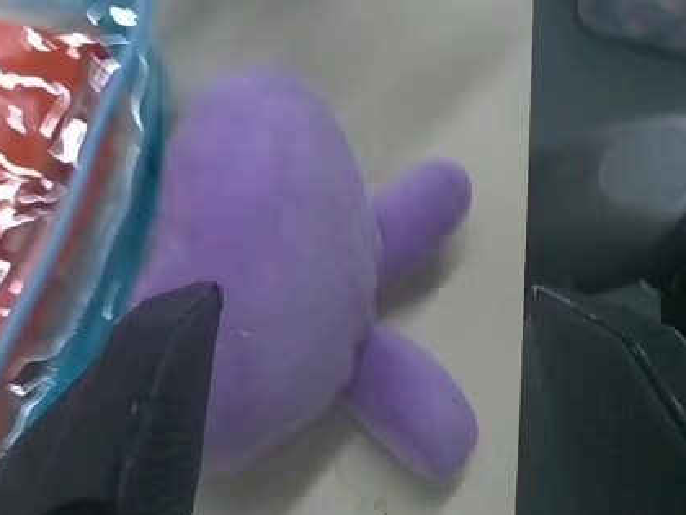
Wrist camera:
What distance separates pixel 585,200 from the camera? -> 36.8 centimetres
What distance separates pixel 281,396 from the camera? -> 15.5 centimetres
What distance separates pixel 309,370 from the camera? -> 15.9 centimetres
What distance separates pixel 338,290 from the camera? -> 16.2 centimetres
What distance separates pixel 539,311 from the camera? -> 10.3 centimetres
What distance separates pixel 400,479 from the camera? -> 16.5 centimetres
